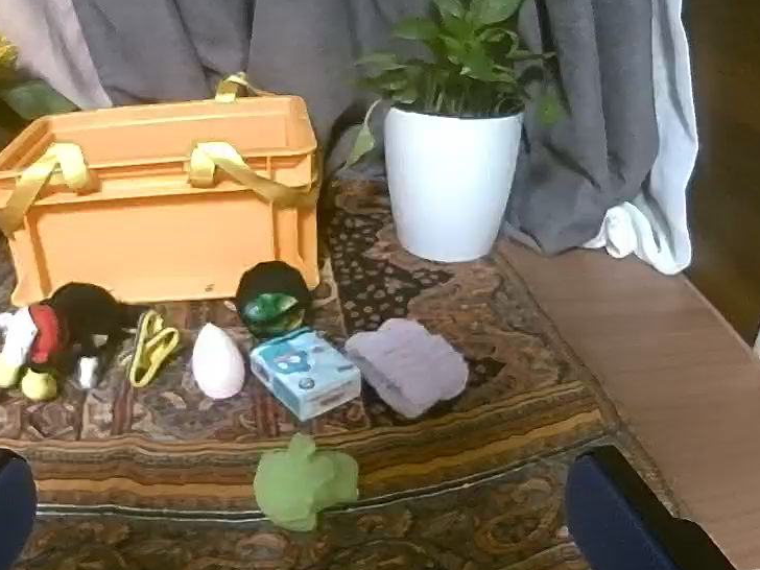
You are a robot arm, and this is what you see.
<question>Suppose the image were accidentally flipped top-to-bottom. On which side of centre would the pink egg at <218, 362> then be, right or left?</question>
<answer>left</answer>
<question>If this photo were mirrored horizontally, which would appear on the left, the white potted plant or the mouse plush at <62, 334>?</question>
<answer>the white potted plant</answer>
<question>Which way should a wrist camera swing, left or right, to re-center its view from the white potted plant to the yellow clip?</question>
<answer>left</answer>
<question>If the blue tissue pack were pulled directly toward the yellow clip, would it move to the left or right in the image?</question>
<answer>left</answer>
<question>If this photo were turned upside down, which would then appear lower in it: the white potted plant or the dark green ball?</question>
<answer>the white potted plant</answer>
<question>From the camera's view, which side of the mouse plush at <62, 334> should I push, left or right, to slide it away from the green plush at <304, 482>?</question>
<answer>right</answer>
